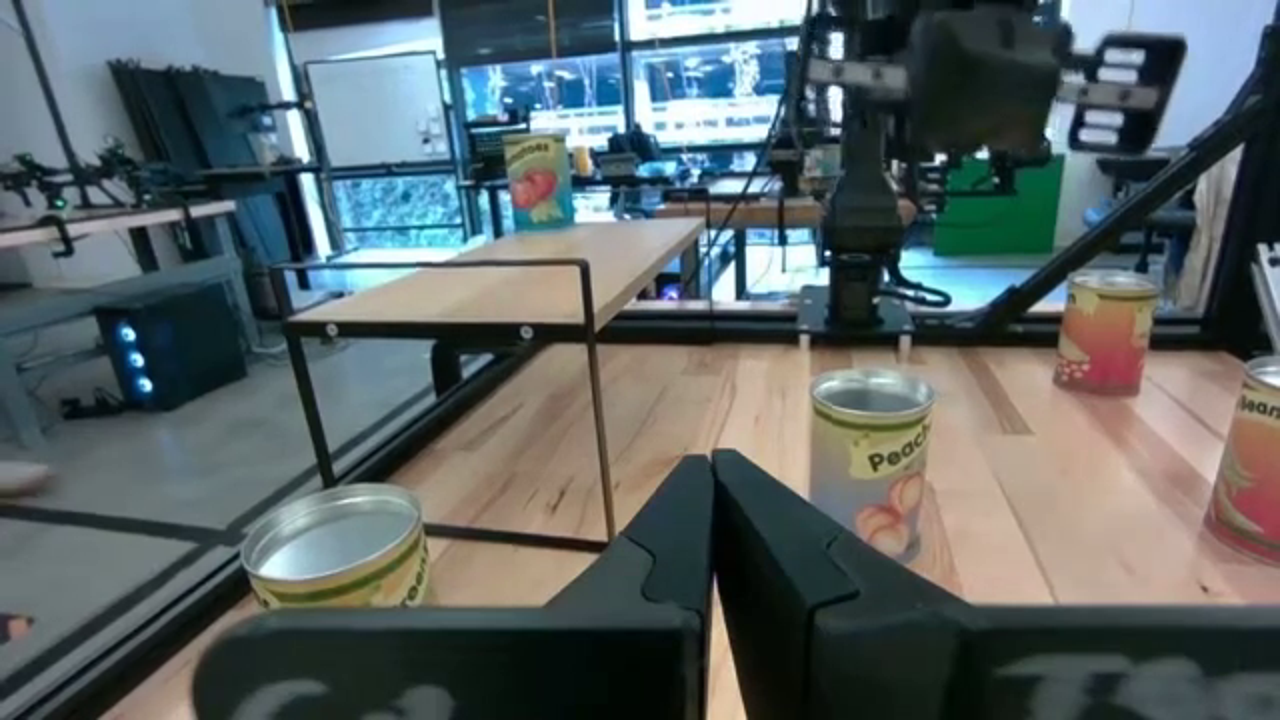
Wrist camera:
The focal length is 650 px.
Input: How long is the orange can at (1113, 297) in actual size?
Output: 10.7cm
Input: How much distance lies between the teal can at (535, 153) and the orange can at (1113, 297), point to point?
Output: 53.3cm
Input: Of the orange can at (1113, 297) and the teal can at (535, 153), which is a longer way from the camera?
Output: the teal can
